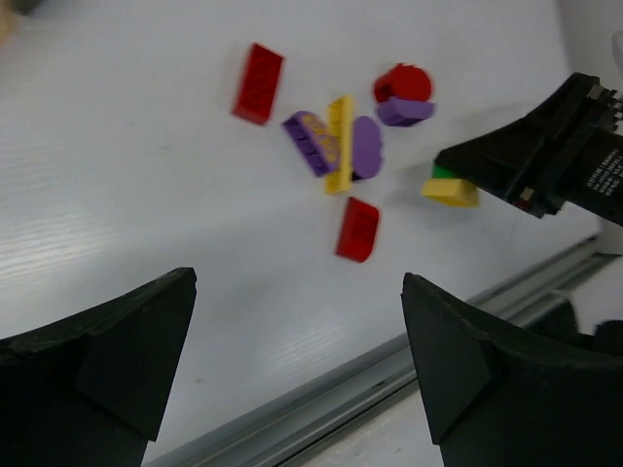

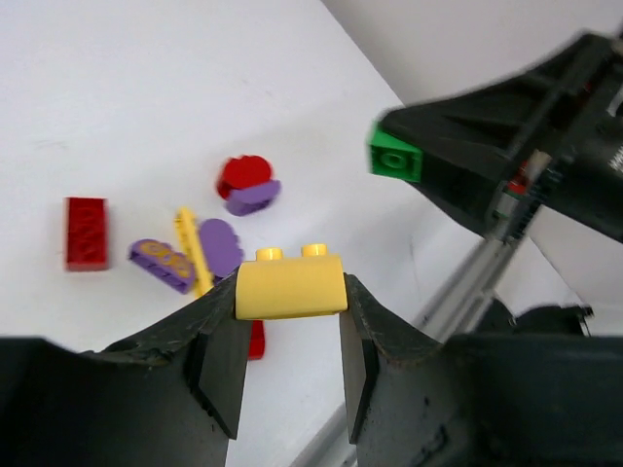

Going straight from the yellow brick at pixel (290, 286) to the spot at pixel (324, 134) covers 48 cm.
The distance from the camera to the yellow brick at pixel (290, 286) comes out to 12 cm.
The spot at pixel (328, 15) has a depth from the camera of 71 cm.
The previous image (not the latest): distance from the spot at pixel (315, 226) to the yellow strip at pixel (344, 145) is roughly 8 cm
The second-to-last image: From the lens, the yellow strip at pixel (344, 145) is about 36 cm away.
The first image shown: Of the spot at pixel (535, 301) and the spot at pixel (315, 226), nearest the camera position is the spot at pixel (315, 226).
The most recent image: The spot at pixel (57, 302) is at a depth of 32 cm.
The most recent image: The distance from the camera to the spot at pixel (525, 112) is 21 cm.
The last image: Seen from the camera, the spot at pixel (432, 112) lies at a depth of 22 cm.
